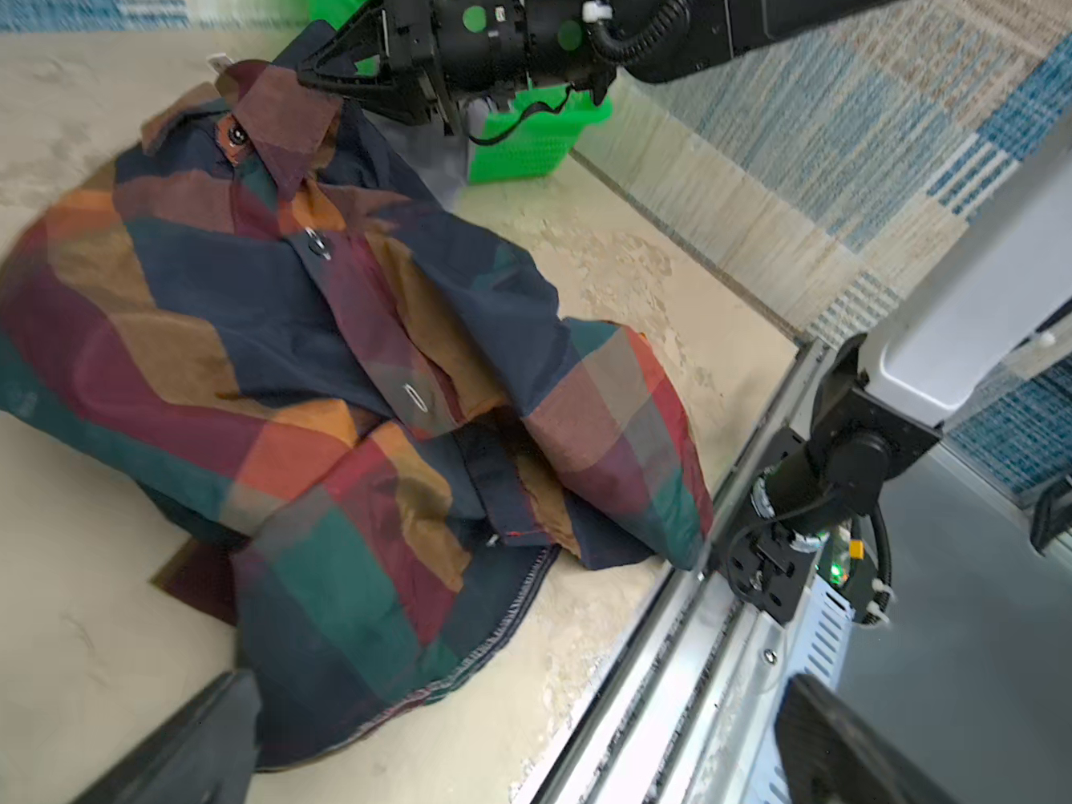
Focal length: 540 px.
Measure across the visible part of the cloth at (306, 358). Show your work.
Actual span ≈ 36.1 cm
Opposite edges: (141, 139), (512, 630)
Span in pixels = √((512 − 141)² + (630 − 139)²) = 615 px
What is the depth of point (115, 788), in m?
0.063
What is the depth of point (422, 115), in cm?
36.3
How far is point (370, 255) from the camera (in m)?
0.317
